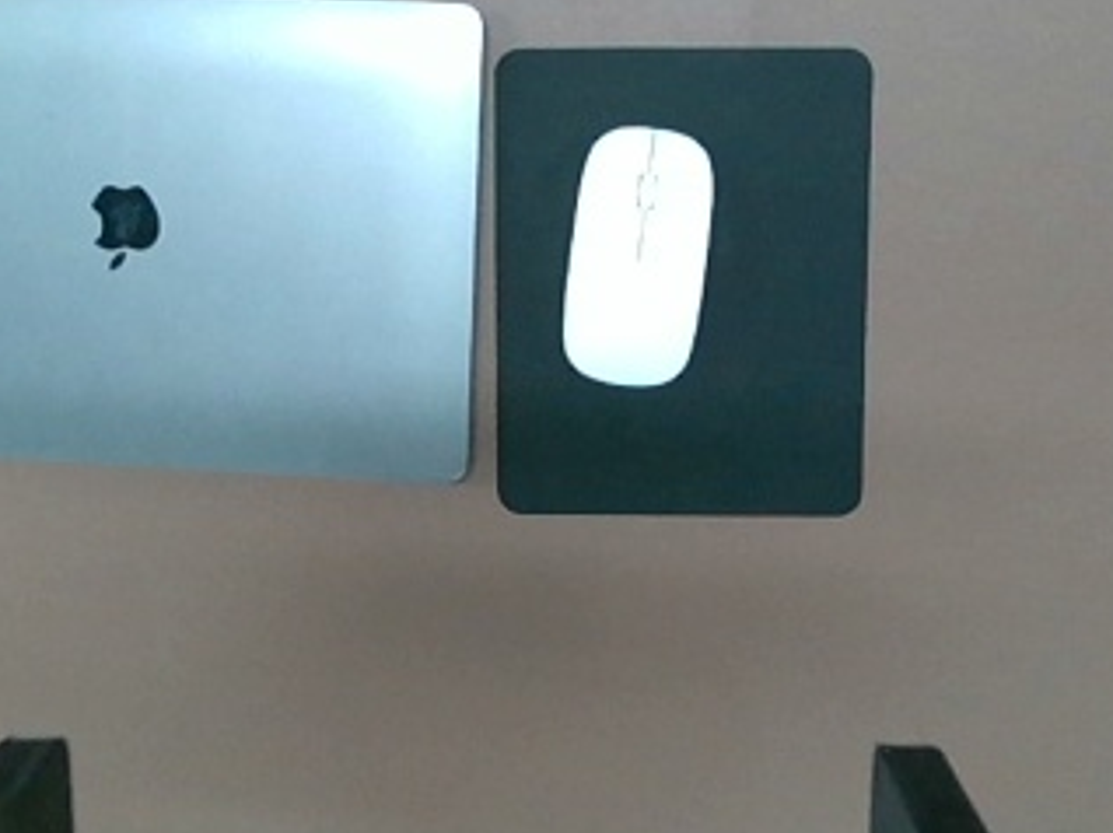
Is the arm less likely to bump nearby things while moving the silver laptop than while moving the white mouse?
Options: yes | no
no
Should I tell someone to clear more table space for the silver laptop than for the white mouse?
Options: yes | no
yes
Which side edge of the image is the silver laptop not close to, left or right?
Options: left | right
right
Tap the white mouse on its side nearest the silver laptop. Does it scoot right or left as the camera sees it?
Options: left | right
right
